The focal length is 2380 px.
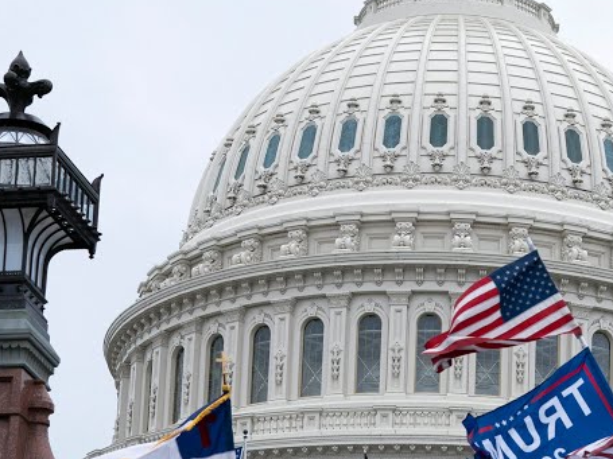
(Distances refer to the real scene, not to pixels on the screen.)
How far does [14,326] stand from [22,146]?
144 centimetres

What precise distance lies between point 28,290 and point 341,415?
5898 cm

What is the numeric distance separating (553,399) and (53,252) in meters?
4.28

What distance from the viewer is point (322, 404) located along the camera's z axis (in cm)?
7864

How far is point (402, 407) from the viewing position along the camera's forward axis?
7763 centimetres

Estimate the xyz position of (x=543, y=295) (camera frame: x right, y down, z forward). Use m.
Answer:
(2.14, 0.59, 21.43)

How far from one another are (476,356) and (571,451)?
58.6 meters

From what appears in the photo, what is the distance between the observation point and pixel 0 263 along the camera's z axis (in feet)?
62.6

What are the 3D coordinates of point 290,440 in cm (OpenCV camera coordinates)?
(-52, 676, 7623)

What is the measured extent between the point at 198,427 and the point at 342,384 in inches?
2364

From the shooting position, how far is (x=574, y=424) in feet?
60.2

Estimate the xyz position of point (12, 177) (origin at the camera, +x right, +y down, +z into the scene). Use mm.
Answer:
(-2293, -408, 18918)

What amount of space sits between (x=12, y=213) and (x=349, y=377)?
200ft

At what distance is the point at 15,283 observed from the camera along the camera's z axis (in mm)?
18996

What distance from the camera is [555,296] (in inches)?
855

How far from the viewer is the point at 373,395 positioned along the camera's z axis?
79.3 metres

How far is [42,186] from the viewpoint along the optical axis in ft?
61.7

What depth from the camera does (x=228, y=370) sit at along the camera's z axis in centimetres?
7859
